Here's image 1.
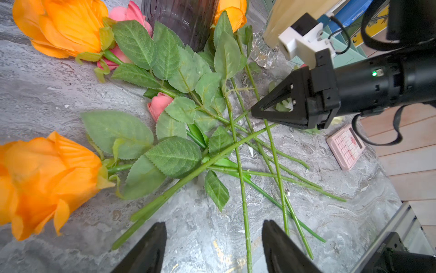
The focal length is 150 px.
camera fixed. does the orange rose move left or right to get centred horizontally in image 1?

right

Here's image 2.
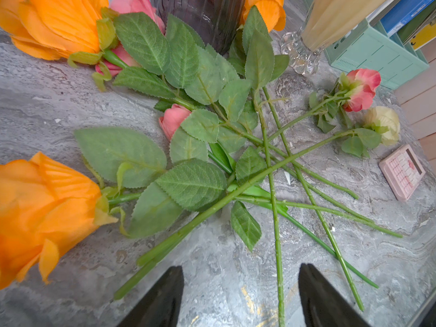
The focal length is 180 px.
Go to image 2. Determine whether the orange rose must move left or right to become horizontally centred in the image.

right

